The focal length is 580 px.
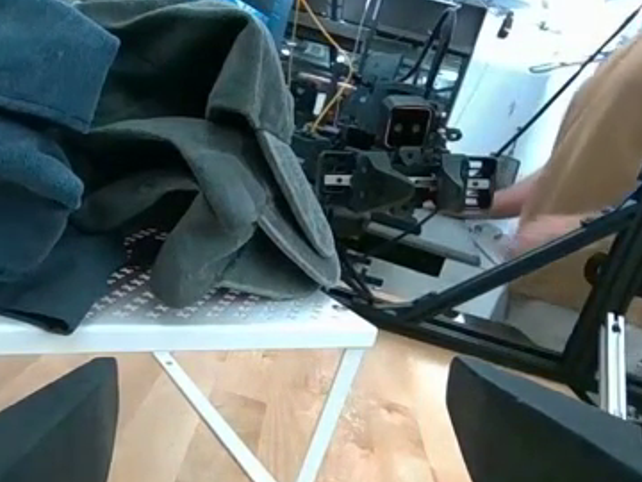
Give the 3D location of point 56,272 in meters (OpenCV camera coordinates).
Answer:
(-0.108, 0.012, 0.222)

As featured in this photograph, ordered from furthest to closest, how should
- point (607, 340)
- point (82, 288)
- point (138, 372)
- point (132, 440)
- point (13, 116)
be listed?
point (607, 340) → point (138, 372) → point (132, 440) → point (82, 288) → point (13, 116)

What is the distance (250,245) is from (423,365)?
411 mm

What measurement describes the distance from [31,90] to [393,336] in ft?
1.964

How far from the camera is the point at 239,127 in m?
0.257

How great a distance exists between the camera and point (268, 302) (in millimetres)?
321

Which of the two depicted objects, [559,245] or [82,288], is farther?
[559,245]

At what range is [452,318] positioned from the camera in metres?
0.848

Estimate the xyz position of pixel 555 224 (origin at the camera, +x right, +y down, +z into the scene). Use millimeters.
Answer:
(332, -22, 900)

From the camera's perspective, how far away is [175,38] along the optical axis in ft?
0.806

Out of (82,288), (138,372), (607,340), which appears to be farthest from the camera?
(607,340)

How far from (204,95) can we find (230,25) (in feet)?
0.108

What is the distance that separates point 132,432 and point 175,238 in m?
0.190

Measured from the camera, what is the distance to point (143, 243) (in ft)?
0.935

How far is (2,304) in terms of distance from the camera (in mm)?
208

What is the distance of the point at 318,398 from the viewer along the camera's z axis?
492 millimetres

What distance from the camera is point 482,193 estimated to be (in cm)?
62.8

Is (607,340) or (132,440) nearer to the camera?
(132,440)

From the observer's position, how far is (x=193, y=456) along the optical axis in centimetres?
36.4

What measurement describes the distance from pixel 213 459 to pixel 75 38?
0.278m

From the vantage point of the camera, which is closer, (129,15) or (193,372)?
(129,15)

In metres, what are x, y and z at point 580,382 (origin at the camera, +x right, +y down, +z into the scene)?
(0.325, 0.182, 0.783)
